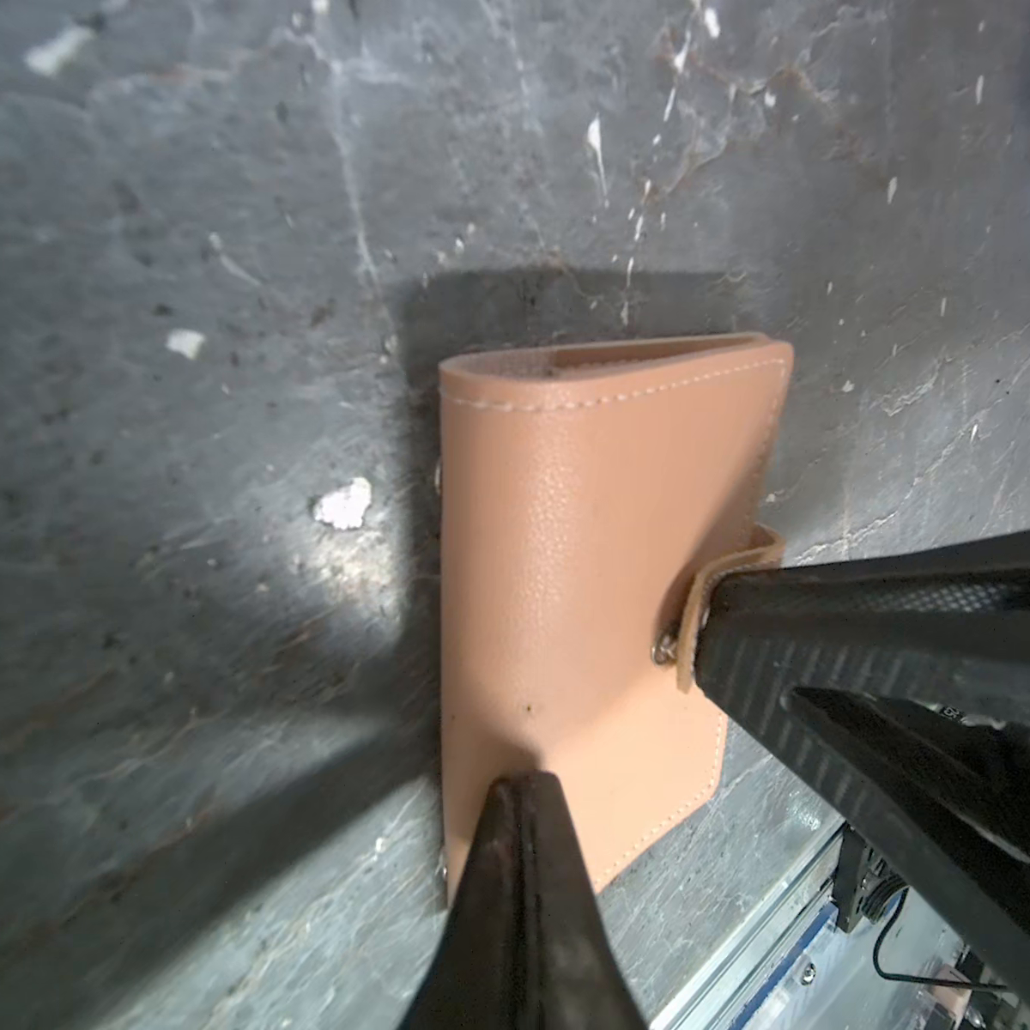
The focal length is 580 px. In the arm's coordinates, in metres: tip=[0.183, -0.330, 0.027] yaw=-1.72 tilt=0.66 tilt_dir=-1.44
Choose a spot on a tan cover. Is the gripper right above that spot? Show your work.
Tan cover: pixel (603, 445)
Where the gripper would land: (461, 756)
Gap right in the image: about 0.013 m
Gap up in the image: about 0.058 m
Image right, in the arm's axes = (cos(yaw), sin(yaw)) = (cos(-1.72), sin(-1.72)) = (-0.149, -0.989)
Image up, in the arm's axes = (-sin(yaw), cos(yaw)) = (0.989, -0.149)
Move = gap right * image right + gap up * image up = 0.013 * (-0.149, -0.989) + 0.058 * (0.989, -0.149) = (0.055, -0.021) m
Target = tip + move = (0.183, -0.330) + (0.055, -0.021) = (0.238, -0.351) m
Length of the move = sqrt(0.055^2 + (-0.021)^2) = 0.059 m
Lined up (within 0.02 m)? 0.059 >= 0.02, so no
